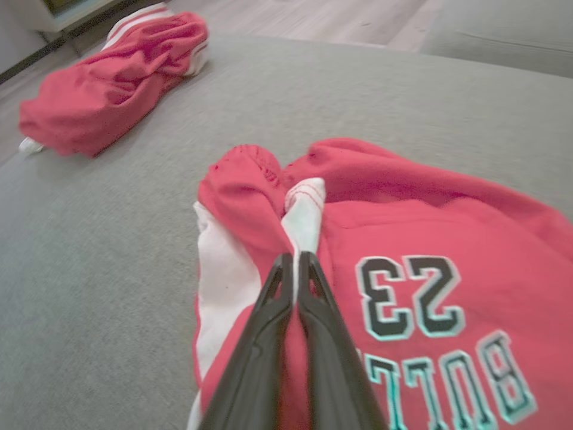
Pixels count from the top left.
Q1. What depth does the camera see the spot at (195, 31) at in millimeters? Number only.
A1. 353

Q2. Depth difference? the spot at (151, 17) vs. the spot at (109, 76). (Unit: millimeters) Number only.
A2. 50

Q3. Where along the depth axis is the spot at (150, 372), counting from the camera in millimeters? Number only.
A3. 162

